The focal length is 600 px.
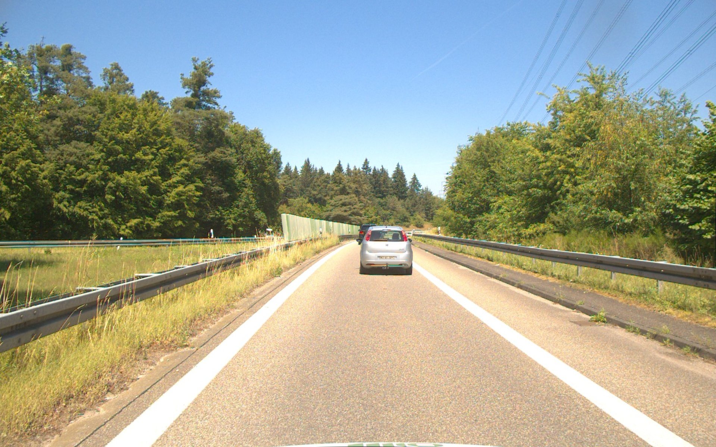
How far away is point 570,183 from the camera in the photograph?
3398 cm

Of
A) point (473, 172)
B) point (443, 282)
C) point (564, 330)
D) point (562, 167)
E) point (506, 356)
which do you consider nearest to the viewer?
point (506, 356)

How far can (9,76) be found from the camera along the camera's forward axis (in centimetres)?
1089

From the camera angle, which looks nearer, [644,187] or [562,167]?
[644,187]

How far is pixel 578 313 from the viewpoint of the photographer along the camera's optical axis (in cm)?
1079

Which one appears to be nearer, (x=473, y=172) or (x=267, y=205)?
(x=473, y=172)

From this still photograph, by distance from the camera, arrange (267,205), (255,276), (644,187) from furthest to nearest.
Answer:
(267,205) → (644,187) → (255,276)

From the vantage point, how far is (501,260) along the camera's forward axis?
21817 millimetres

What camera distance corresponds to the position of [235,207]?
7448 centimetres

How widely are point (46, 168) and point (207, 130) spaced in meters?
17.9

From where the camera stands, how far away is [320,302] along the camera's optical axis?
12.0 m

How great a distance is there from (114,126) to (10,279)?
4410cm

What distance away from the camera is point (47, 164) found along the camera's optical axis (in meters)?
57.3

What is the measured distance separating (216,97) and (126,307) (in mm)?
67244

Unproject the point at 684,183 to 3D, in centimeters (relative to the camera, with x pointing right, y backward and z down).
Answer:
(1130, -2121, -122)

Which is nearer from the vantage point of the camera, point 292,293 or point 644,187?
point 292,293

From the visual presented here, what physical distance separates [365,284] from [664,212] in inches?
610

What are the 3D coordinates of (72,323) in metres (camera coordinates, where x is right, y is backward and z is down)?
(-2.97, -6.14, 1.01)

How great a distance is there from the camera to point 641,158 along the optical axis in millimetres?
24541

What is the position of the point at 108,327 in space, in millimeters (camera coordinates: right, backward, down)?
(-2850, -6726, 1144)

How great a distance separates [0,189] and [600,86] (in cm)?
4902

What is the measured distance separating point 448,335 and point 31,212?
188 ft

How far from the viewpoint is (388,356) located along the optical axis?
7083mm
